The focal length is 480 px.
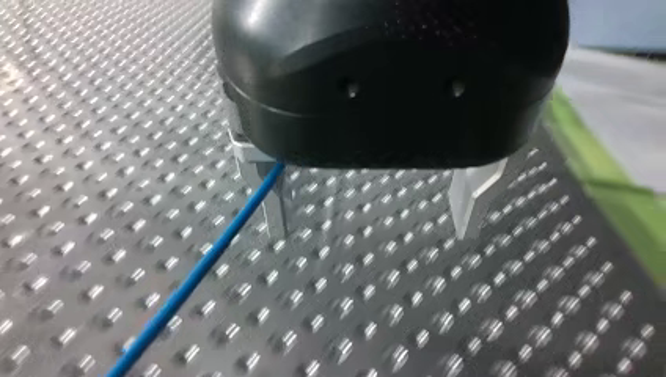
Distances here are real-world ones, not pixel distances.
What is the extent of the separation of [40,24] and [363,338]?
1.279 ft

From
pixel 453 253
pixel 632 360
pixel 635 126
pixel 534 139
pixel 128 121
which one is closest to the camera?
pixel 632 360

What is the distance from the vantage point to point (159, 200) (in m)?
0.222

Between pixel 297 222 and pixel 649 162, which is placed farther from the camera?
pixel 649 162

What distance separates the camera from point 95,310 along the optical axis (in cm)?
16.5

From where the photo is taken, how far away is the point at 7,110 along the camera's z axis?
10.50 inches

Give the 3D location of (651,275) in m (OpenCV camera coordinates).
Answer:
(0.154, 0.036, 0.236)

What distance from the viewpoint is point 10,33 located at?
1.200 feet

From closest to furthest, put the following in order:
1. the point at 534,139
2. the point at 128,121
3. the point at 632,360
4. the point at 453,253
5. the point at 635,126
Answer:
the point at 632,360 → the point at 453,253 → the point at 128,121 → the point at 534,139 → the point at 635,126

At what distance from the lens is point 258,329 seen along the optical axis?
6.67 inches

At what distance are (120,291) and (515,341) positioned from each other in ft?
0.491

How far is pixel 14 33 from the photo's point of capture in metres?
0.368

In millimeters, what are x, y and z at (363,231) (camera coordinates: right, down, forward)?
(12, 14, 228)

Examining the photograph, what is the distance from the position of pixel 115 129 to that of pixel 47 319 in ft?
0.462

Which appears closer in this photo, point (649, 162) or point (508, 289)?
point (508, 289)

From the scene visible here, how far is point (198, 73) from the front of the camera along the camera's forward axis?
0.359 metres

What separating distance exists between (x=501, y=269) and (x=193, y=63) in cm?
28.0

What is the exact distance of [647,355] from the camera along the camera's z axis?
0.190 metres

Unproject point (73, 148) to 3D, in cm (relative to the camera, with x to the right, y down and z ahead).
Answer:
(-13.6, -2.8, 24.6)

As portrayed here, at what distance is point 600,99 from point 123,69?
1.448 ft

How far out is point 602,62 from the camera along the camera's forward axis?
2.060 ft

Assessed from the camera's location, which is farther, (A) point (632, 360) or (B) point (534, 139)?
(B) point (534, 139)
